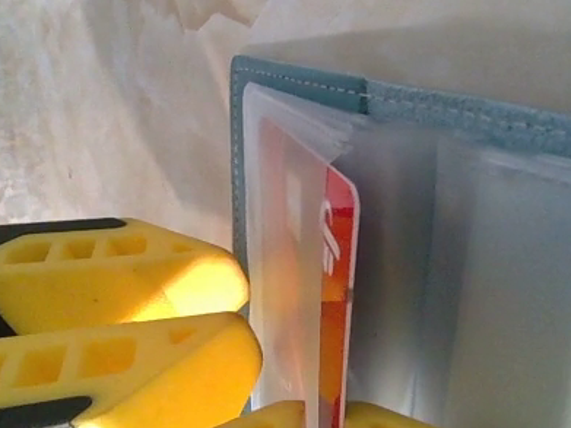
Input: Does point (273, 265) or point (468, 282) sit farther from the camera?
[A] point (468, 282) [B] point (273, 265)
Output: B
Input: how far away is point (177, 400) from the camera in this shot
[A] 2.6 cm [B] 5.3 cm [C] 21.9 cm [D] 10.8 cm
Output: D
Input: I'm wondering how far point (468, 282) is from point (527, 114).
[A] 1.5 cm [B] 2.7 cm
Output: B
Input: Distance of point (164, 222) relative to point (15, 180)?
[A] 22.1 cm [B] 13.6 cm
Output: A
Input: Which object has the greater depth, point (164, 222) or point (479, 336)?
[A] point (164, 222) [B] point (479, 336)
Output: A
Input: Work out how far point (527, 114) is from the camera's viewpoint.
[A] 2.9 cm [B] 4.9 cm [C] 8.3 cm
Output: C
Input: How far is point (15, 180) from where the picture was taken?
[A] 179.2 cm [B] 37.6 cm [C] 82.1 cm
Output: B
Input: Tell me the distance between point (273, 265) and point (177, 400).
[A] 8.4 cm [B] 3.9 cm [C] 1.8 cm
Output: B
